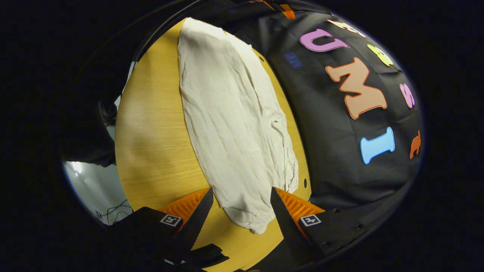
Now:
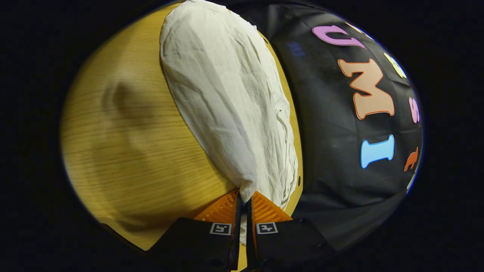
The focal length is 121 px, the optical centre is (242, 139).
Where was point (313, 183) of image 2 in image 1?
[320, 184]
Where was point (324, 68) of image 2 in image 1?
[314, 77]
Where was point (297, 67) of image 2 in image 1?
[291, 80]
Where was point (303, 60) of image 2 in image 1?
[296, 74]
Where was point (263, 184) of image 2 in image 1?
[262, 170]
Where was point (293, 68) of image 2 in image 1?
[288, 82]
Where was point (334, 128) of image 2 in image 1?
[331, 131]
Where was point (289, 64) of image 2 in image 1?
[284, 79]
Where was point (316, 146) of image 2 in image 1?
[317, 150]
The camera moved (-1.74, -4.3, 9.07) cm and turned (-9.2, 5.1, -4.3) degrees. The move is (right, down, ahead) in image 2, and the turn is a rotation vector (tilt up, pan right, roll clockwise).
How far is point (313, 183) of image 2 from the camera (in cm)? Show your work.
Same point in image 1: (320, 184)
Lens distortion: too large to triangulate
Depth by eye ≈ 63.2 cm
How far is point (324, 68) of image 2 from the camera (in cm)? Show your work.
Same point in image 1: (314, 77)
Lens distortion: too large to triangulate
Depth by eye ≈ 46.9 cm
